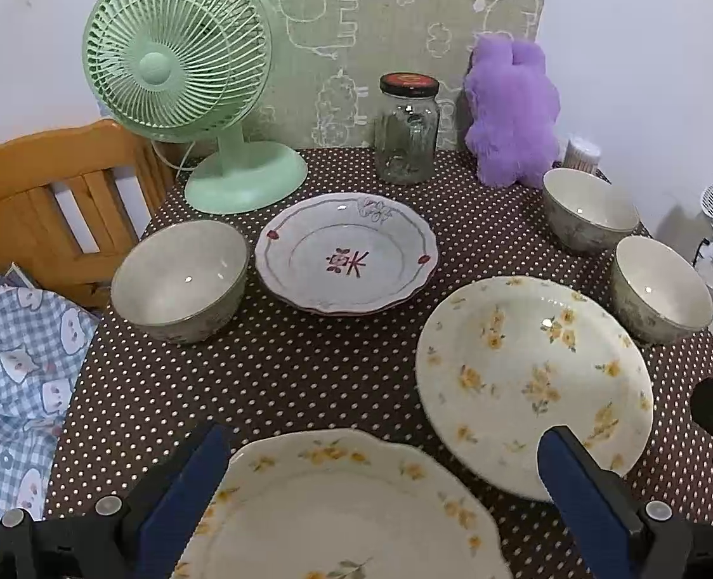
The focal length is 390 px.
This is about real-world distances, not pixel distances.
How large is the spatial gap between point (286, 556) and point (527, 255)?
0.37m

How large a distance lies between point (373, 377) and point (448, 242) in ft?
0.62

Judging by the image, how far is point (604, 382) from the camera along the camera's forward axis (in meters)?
0.27

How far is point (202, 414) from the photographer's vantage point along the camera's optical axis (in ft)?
0.91

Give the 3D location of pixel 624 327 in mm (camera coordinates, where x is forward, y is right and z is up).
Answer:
(309, 256, -33)

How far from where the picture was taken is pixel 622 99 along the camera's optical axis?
19.09 inches

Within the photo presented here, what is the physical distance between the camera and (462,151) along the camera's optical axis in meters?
0.57

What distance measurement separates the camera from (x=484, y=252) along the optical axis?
404 mm

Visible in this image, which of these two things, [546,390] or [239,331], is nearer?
[546,390]

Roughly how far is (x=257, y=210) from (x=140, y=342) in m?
0.21

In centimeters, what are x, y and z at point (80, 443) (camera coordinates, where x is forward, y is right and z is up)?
(24.9, -23.6, -12.4)

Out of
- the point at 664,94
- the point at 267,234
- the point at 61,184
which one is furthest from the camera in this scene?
the point at 61,184

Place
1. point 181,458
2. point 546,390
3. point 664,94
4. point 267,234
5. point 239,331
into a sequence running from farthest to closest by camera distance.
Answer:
point 664,94 > point 267,234 > point 239,331 > point 546,390 > point 181,458

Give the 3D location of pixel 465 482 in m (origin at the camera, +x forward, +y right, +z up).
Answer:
(0.240, 0.075, -0.134)

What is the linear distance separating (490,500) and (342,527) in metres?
0.10

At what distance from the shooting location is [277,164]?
49.4cm

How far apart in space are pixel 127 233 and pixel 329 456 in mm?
618

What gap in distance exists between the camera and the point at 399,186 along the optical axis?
491 millimetres

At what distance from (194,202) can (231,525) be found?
0.39 m

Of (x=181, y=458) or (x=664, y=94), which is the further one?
(x=664, y=94)

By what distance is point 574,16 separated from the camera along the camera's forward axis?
399 millimetres

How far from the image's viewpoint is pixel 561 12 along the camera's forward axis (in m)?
0.40

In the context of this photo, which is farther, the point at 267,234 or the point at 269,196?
the point at 269,196
